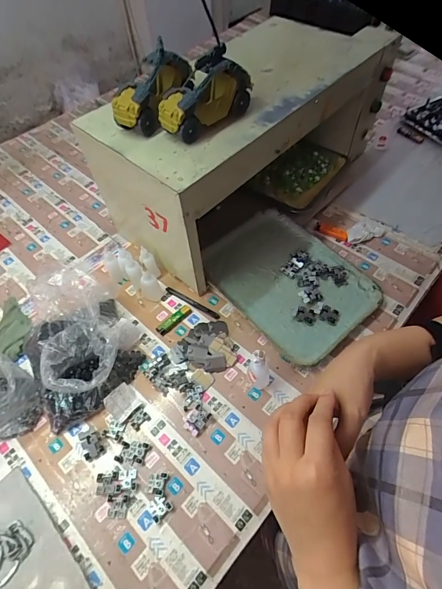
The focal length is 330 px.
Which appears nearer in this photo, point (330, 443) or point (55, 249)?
point (330, 443)

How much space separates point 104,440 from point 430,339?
19.38 inches

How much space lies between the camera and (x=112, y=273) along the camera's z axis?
70.5cm

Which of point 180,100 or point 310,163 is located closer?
point 180,100

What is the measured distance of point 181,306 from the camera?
0.696m

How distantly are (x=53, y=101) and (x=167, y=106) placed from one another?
182.7cm

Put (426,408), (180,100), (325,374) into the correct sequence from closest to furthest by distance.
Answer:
(426,408)
(325,374)
(180,100)

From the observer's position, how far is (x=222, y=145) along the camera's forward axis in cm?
52.2

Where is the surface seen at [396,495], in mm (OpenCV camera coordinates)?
(121, 138, 230)

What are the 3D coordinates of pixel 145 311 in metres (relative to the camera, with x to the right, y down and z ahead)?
(-0.158, 0.035, 0.698)

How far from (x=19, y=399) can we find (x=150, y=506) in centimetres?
28.8

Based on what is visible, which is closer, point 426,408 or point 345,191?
point 426,408

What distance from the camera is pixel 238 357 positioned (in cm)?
62.2

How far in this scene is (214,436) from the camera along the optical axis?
1.803 ft

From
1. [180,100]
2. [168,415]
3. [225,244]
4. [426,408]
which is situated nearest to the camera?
[426,408]

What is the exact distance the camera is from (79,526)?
48.7 cm

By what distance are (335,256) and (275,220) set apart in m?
0.160

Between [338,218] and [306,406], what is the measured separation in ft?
2.044

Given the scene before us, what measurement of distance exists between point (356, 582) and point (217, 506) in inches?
11.82

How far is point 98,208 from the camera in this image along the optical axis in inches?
33.62

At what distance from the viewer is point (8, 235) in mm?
819

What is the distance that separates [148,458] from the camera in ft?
1.752

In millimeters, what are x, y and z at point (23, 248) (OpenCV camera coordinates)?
(-470, -110, 795)
